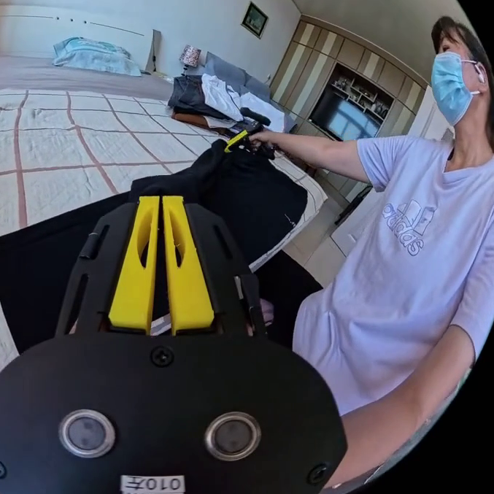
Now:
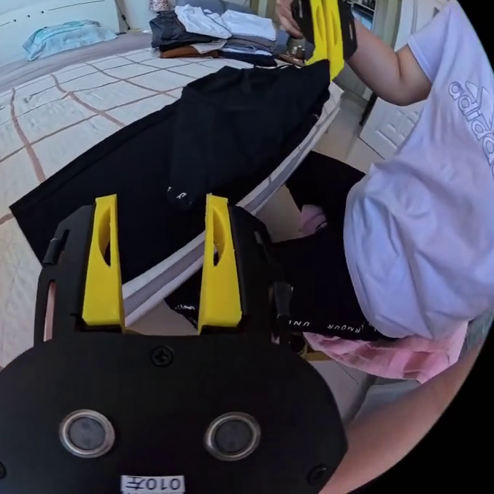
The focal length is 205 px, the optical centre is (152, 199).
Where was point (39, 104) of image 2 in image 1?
[44, 125]
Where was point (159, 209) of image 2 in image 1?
hidden
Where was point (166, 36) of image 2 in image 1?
[185, 99]
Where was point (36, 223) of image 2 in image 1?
[6, 267]
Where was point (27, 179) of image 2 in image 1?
[8, 215]
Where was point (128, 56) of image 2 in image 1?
[143, 104]
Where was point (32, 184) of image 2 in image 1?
[12, 224]
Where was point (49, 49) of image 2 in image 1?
[75, 62]
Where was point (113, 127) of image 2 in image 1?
[105, 190]
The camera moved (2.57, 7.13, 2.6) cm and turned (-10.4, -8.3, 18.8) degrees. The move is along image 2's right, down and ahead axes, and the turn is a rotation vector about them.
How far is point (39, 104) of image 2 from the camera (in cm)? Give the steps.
Match in image 1: (44, 125)
Lens distortion: too large to triangulate
Depth by eye ~ 52.5 cm
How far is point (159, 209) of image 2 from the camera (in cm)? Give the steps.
Match in image 1: hidden, so can't triangulate
Depth by eye ~ 27.5 cm
